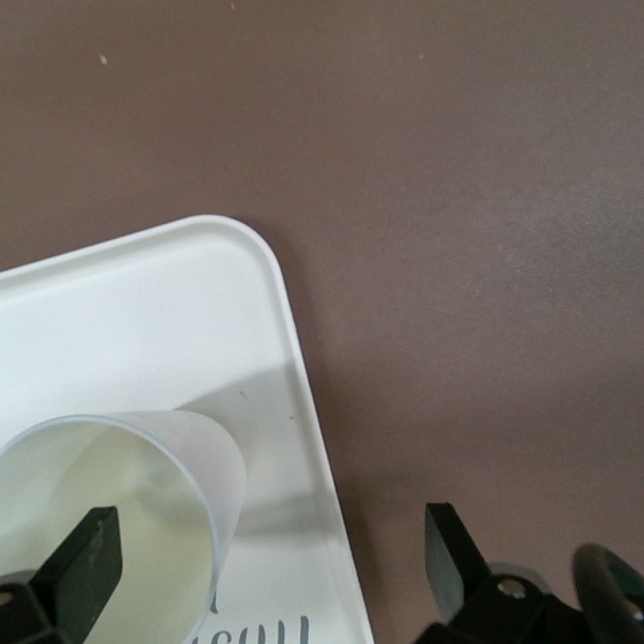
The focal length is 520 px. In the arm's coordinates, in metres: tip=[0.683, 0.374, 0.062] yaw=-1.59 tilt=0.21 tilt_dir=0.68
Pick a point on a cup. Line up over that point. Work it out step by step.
Cup: at (193, 466)
Spot straight below the gripper: (298, 468)
Error right in the picture ~ -0.024 m
Error up in the picture ~ 0.016 m
Picture right, in the arm's axes = (cos(yaw), sin(yaw)) = (cos(-1.59), sin(-1.59)) = (-0.019, -1.000)
Picture up, in the arm's axes = (-sin(yaw), cos(yaw)) = (1.000, -0.019)
Move = error right * picture right + error up * picture up = -0.024 * (-0.019, -1.000) + 0.016 * (1.000, -0.019) = (0.016, 0.024) m
Goal = tip + move = (0.683, 0.374) + (0.016, 0.024) = (0.699, 0.398) m
Distance to move = sqrt(0.016**2 + 0.024**2) = 0.029 m
Lined up already (within 0.02 m)? 0.029 >= 0.02, so no
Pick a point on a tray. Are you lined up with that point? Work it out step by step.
Tray: at (167, 315)
Spot straight below the gripper: (298, 468)
Error right in the picture ~ -0.058 m
Error up in the picture ~ 0.067 m
Picture right, in the arm's axes = (cos(yaw), sin(yaw)) = (cos(-1.59), sin(-1.59)) = (-0.019, -1.000)
Picture up, in the arm's axes = (-sin(yaw), cos(yaw)) = (1.000, -0.019)
Move = error right * picture right + error up * picture up = -0.058 * (-0.019, -1.000) + 0.067 * (1.000, -0.019) = (0.068, 0.057) m
Goal = tip + move = (0.683, 0.374) + (0.068, 0.057) = (0.751, 0.431) m
Distance to move = sqrt(0.068**2 + 0.057**2) = 0.089 m
Lined up (within 0.02 m)? 0.089 >= 0.02, so no
